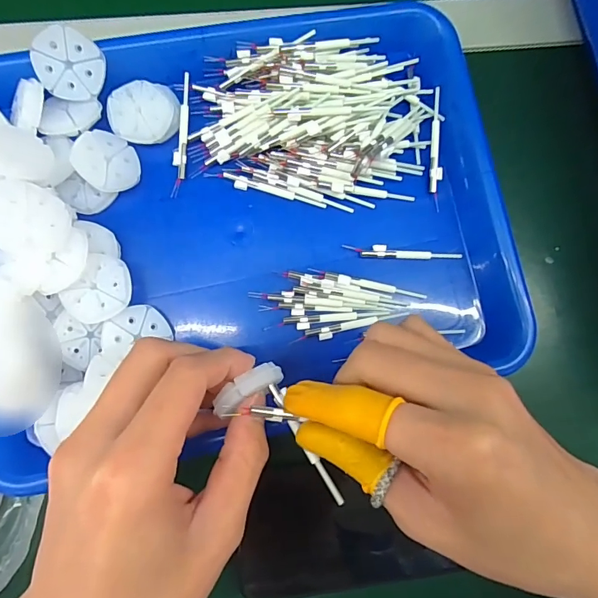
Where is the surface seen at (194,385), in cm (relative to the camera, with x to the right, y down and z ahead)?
(-4.2, 3.5, 17.0)

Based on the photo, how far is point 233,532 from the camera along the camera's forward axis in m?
0.179

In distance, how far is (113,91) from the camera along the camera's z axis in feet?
0.853

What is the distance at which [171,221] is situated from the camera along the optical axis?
0.272m

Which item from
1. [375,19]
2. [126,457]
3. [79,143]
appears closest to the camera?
[126,457]

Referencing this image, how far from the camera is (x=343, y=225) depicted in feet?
0.914

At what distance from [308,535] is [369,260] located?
0.283 m

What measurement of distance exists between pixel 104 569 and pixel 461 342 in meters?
0.231

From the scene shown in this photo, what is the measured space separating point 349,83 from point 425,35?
0.207 ft

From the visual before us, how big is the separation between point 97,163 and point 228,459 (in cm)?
18.6

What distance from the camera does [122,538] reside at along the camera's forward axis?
0.145 meters

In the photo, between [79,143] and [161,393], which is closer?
[161,393]

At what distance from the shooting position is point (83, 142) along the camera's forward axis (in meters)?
0.248

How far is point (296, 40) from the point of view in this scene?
0.866ft

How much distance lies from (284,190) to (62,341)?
0.520ft

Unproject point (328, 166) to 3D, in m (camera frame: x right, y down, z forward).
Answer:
(0.019, -0.084, 0.268)

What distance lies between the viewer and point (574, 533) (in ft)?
0.522

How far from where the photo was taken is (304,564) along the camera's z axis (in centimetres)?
39.2

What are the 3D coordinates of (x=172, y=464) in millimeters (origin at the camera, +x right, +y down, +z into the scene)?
(-48, 62, 159)

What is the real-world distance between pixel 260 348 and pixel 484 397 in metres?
0.143

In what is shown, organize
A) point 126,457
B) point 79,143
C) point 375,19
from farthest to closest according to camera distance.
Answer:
1. point 375,19
2. point 79,143
3. point 126,457

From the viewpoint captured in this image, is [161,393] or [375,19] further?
[375,19]

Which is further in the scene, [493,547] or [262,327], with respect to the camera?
[262,327]
